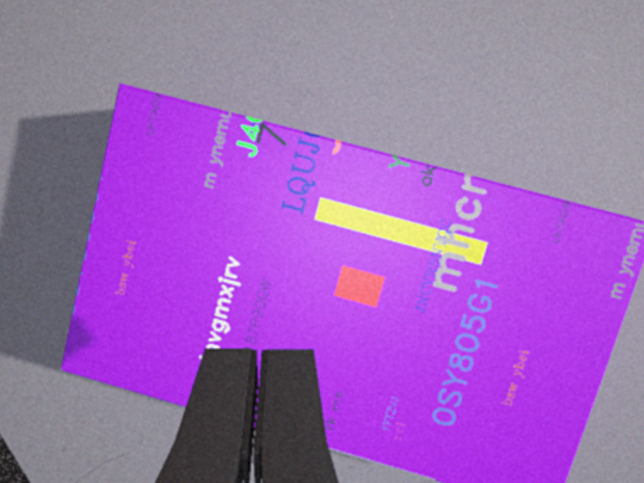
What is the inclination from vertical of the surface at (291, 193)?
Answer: Approx. 90°
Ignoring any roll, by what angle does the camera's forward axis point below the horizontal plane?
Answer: Approx. 82°
